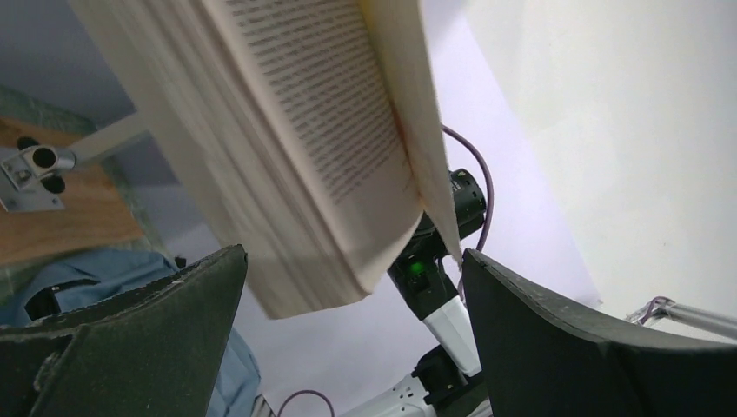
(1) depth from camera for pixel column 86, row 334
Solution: 7cm
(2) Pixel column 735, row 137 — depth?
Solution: 103cm
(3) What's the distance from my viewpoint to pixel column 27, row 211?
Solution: 49cm
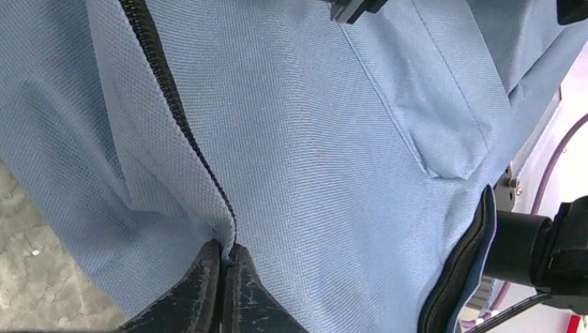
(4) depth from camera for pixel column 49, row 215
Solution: 17cm
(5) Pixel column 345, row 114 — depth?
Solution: 26cm
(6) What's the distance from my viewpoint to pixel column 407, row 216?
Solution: 30cm
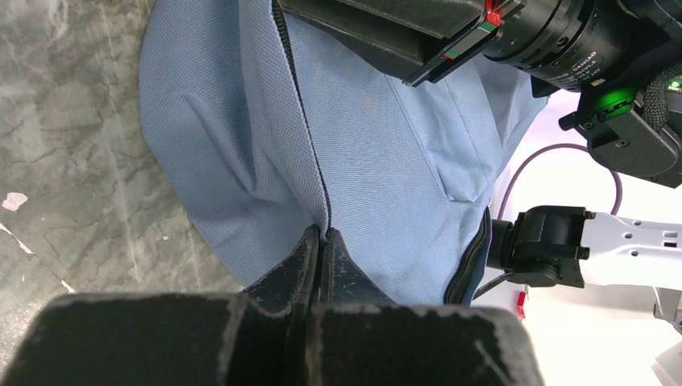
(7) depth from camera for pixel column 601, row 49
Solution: 19cm
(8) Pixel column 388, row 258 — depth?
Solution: 24cm
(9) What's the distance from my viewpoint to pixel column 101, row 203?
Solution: 15cm
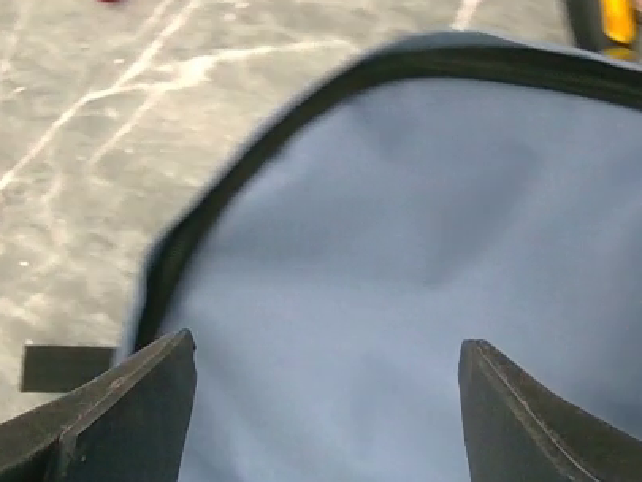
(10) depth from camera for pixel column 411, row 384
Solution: 26cm
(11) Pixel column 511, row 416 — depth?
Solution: 10cm
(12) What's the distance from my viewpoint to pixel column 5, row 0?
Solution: 40cm
